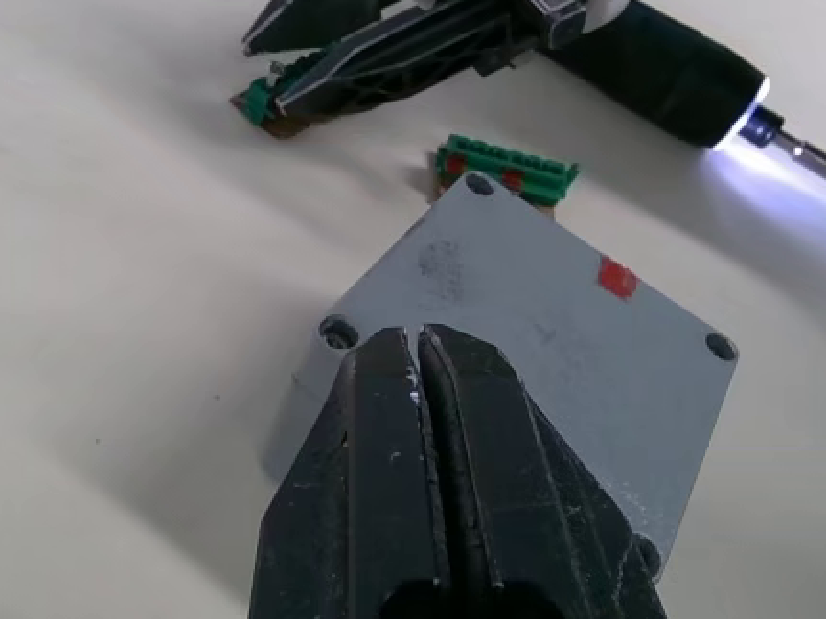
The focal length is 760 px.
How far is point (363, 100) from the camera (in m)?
0.249
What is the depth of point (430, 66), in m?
0.242
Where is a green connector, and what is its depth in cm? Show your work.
Location: (539, 179)
Edges: (435, 156), (565, 189)
Apparent span = √((565 - 435)² + (189 - 156)²) = 134 px
True span ≈ 4.7 cm
Depth = focal length × true span / apparent span = 760 × 4.7 / 134 = 26.7 cm
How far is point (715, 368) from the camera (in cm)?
16.5
